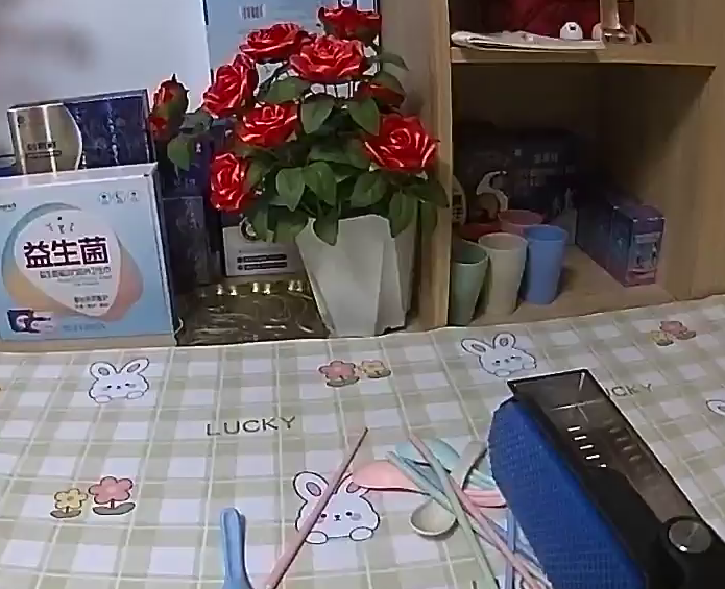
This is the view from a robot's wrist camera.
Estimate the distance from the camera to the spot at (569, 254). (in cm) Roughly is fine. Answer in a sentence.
It's 112 centimeters away.
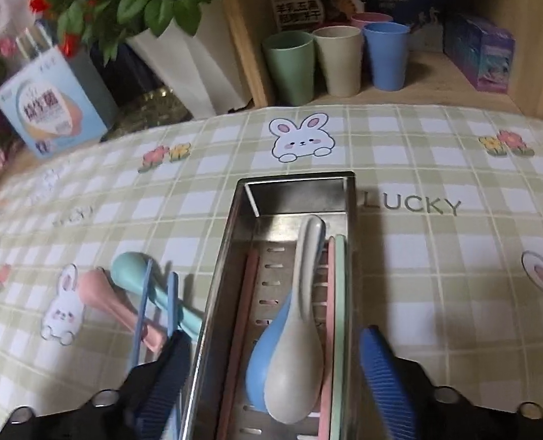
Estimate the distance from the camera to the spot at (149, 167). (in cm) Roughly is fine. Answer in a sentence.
It's 40 centimeters away.
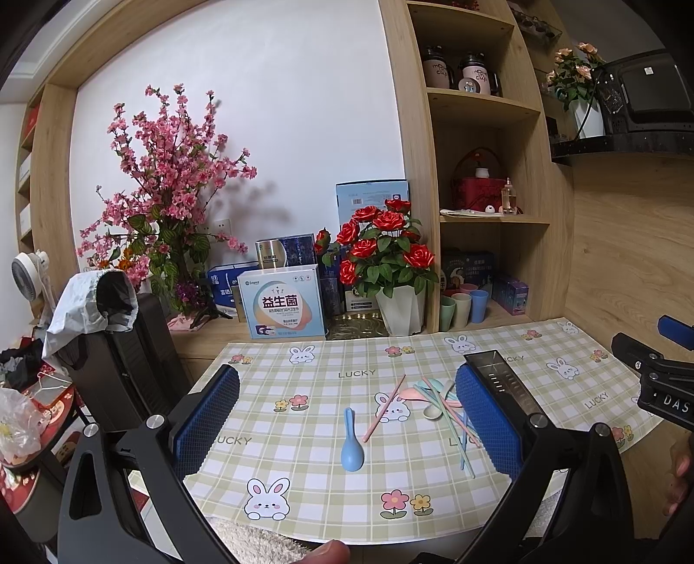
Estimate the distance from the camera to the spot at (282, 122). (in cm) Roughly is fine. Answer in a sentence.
It's 94 centimeters away.
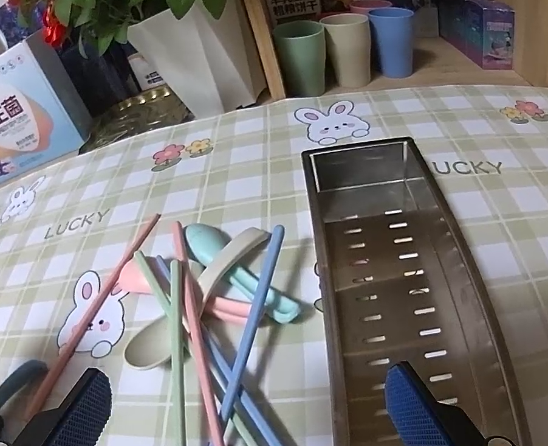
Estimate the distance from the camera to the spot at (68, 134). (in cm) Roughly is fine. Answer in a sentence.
It's 60 centimeters away.
